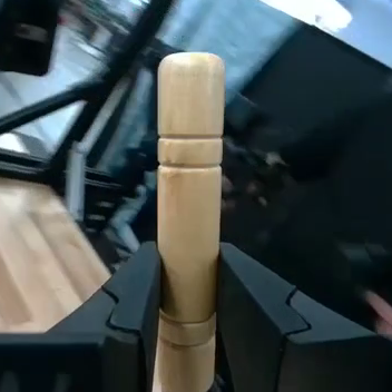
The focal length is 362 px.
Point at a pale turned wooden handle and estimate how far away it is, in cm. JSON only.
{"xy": [188, 190], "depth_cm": 8.7}
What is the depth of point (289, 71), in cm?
211.8
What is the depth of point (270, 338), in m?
0.063
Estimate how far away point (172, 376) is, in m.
0.100
